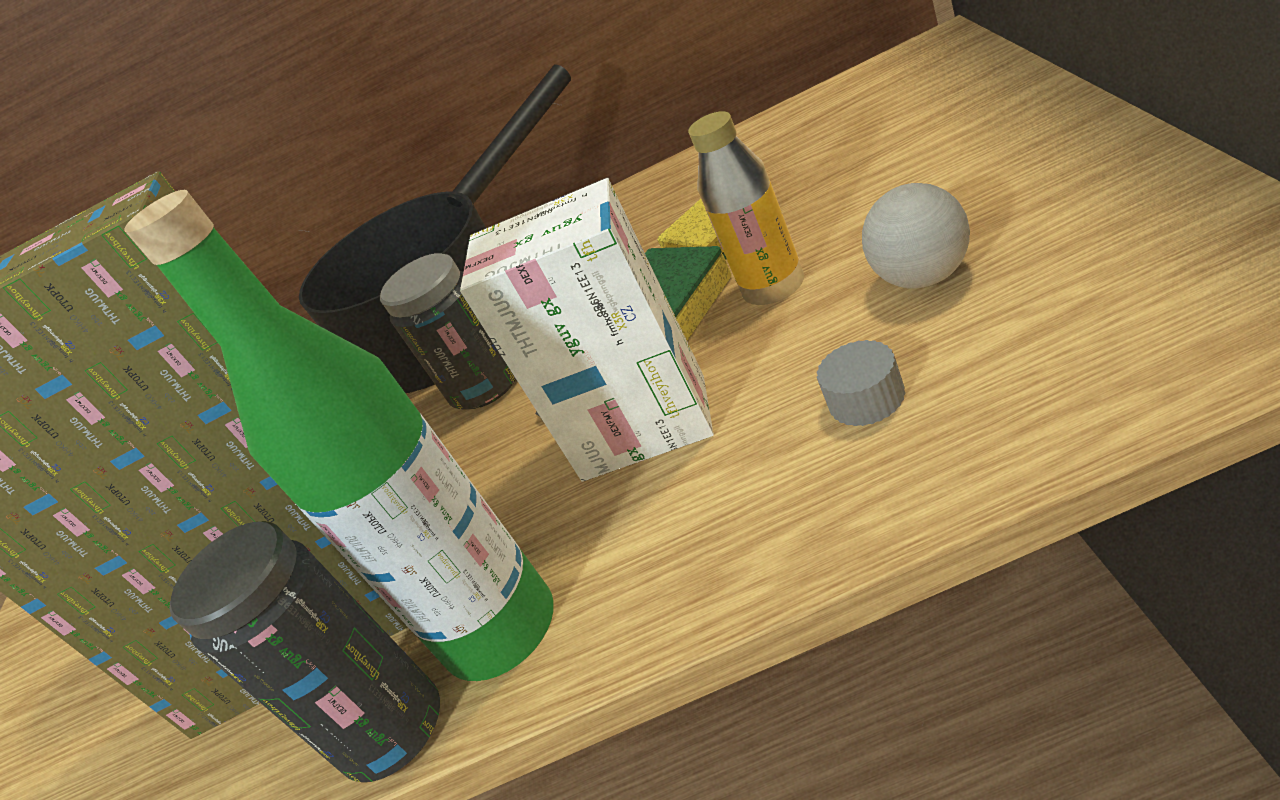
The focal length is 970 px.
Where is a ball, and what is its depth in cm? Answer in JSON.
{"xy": [915, 235], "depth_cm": 61.0}
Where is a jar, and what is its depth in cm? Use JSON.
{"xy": [306, 650], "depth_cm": 46.7}
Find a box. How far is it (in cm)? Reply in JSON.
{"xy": [588, 331], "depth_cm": 57.5}
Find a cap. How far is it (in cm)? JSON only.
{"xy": [861, 382], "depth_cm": 56.9}
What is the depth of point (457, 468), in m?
0.515
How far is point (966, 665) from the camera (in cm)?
127.9
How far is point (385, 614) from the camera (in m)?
0.602
